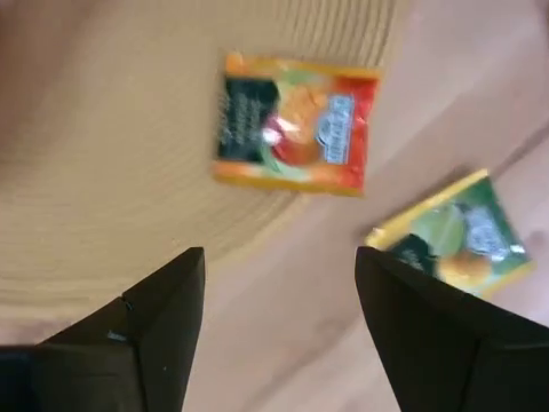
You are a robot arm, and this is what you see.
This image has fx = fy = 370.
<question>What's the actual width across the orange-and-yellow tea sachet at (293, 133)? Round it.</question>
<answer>Roughly 0.07 metres.</answer>
